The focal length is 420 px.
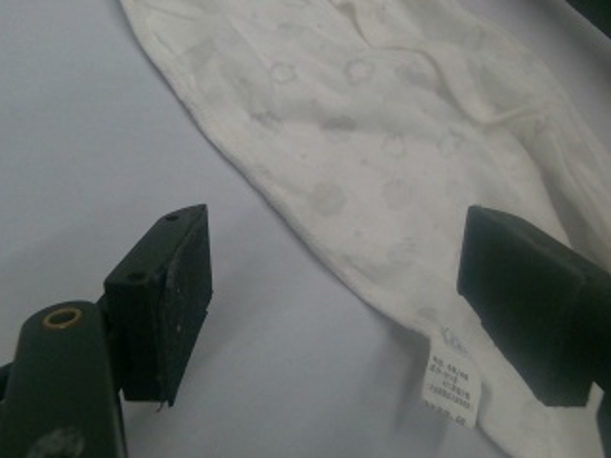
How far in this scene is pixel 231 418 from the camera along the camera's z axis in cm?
12.2

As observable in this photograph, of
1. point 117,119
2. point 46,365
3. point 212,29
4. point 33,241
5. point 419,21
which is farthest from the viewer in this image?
point 419,21

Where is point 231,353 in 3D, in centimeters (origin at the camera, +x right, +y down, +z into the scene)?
(-2.3, 4.0, 13.1)

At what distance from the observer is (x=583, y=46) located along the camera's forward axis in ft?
1.208

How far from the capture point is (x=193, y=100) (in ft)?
0.544

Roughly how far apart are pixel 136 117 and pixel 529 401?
0.189 m

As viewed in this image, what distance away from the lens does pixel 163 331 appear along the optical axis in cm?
6.9

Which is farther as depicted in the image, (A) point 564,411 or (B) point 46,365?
(A) point 564,411

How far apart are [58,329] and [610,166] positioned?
1.075ft

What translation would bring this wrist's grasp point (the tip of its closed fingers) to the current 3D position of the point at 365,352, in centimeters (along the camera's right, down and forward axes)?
(1.5, 4.2, 3.7)

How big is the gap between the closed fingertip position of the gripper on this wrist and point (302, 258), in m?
0.046

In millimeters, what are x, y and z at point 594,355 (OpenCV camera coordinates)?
(50, 22, 72)

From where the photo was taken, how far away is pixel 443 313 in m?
0.158

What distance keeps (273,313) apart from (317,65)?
0.120m

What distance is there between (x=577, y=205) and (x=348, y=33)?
0.503ft

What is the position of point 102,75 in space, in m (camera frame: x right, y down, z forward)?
(-0.079, -0.059, 0.157)

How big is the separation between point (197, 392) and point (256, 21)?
0.564ft

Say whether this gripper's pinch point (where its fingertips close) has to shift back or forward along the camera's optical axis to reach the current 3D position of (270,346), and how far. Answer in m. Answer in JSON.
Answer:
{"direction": "forward", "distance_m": 0.025}

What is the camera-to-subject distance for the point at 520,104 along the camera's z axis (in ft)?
0.745

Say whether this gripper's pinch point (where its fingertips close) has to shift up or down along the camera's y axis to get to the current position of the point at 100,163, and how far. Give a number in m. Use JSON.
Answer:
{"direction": "up", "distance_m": 0.025}

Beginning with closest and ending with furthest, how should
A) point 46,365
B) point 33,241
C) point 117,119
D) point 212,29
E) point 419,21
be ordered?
1. point 46,365
2. point 33,241
3. point 117,119
4. point 212,29
5. point 419,21

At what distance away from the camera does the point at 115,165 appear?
14.3cm

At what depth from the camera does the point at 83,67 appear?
155 millimetres

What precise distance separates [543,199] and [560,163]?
2.0cm

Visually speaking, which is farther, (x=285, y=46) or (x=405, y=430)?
(x=285, y=46)

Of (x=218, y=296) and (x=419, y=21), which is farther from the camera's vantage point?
(x=419, y=21)

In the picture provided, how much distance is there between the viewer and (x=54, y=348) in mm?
60
